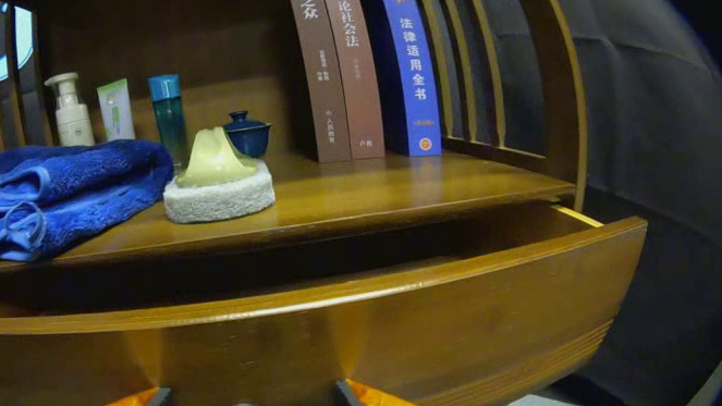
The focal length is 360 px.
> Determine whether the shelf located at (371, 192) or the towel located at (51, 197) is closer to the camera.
towel
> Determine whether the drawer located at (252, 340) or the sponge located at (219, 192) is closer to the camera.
drawer
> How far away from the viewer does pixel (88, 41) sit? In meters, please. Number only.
0.38
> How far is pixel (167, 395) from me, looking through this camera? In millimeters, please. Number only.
99
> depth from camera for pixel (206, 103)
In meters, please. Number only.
0.47
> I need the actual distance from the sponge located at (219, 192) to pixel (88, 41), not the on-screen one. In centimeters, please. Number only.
46
